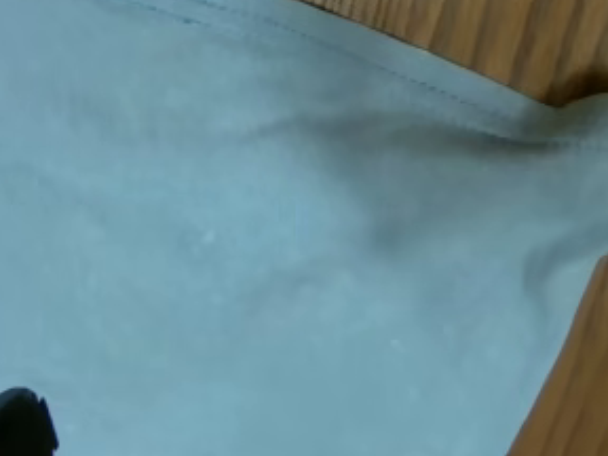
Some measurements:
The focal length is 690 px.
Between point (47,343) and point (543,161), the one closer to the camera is point (543,161).
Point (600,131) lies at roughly 0.182 m from the camera.
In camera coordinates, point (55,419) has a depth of 0.275 m.
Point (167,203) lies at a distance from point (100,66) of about 0.047 m.
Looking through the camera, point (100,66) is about 0.208 m away.
